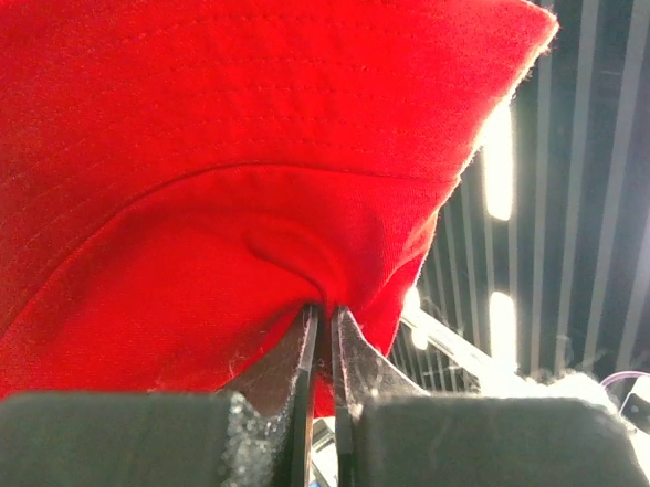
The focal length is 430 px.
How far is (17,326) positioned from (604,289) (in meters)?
2.247

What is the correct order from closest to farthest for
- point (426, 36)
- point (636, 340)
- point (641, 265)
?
point (426, 36) → point (641, 265) → point (636, 340)

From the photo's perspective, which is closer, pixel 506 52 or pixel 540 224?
pixel 506 52

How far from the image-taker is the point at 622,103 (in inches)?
57.58

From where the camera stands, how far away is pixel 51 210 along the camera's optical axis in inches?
4.35

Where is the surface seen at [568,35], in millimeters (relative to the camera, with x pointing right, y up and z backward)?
(833, 709, -1460)

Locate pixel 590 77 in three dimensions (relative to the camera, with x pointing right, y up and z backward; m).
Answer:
(0.931, 0.580, -1.491)

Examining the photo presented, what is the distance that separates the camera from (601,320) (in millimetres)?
2000

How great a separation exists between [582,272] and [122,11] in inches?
88.00

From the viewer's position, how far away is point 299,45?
0.100m

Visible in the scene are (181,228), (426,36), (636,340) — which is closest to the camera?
(426,36)

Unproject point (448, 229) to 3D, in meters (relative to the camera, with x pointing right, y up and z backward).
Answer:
(0.727, 0.083, -2.524)

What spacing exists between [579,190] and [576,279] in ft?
1.597

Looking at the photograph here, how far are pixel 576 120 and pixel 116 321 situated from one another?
184.9 centimetres

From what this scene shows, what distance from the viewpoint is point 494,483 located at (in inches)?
1.12

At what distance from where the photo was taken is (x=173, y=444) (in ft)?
0.101

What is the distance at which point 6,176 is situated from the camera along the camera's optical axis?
10.4cm

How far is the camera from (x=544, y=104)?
5.444 feet

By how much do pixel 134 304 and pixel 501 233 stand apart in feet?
7.574

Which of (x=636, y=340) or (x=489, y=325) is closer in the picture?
(x=636, y=340)

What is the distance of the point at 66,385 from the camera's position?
133mm

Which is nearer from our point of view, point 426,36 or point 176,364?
point 426,36

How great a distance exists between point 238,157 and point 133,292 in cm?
5.2
